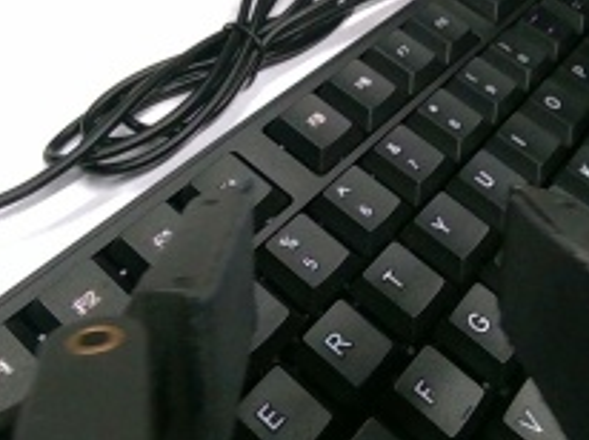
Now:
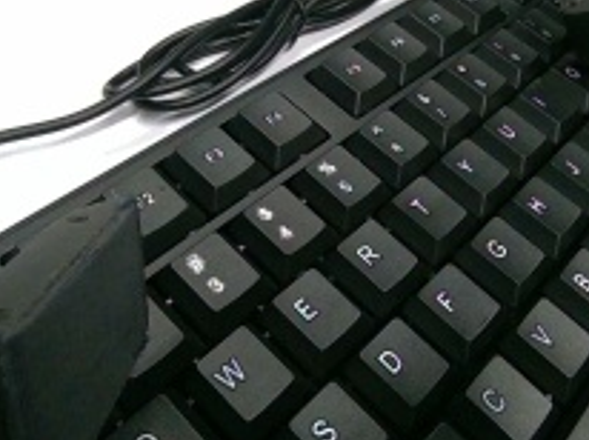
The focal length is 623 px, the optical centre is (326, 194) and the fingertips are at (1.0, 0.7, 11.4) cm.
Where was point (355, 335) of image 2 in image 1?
out of view
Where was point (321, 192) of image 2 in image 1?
[284, 273]
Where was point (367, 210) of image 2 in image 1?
[335, 288]
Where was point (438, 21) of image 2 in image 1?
[406, 54]
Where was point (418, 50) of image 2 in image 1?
[386, 90]
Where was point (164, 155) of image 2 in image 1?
[109, 239]
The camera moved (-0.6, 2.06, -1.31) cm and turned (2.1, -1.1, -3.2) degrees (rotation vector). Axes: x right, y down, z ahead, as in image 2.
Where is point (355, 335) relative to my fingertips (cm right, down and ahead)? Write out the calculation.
Match in image 1: out of view, so can't triangulate
Depth by eye ≈ 12.3 cm
Right of the camera = (x - centre x) × depth / focal length = (355 - 326) × 12.3 / 623 = 0.6 cm
Down from the camera = (y - centre y) × depth / focal length = (335 - 194) × 12.3 / 623 = 2.8 cm
From the fingertips = (right, down, depth) - fingertips = (0.6, 2.8, 12.3) - (1.0, 0.7, 11.4) = (-0.4, 2.1, 0.9) cm
Between the fingers? no
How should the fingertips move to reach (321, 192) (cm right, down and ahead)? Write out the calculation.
Match in image 1: (284, 273)
Lens distortion: small
Without the rotation = (284, 273) rotated by (-2.1, 1.1, 3.2) degrees = (291, 294)
Disparity in y = 294 - 192 = 102 px
Pixels from centre = 294 - 194 = 100 px
Depth = (focal length × move down - pixels from centre × move ahead) / disparity = (623 × 2.06 - 100 × (-1.31)) / 102 = (1283.38 - (-131)) / 102 = 1414.38 / 102 = 13.9 cm
Right of the camera = (x - centre x) × depth / focal length = (321 - 326) × 13.9 / 623 = -0.1 cm
Down from the camera = (y - centre y) × depth / focal length = (192 - 194) × 13.9 / 623 = 0.0 cm
From the fingertips = (right, down, depth) - fingertips = (-0.1, 0.0, 13.9) - (1.0, 0.7, 11.4) = (-1.1, -0.7, 2.5) cm
Between the fingers? no
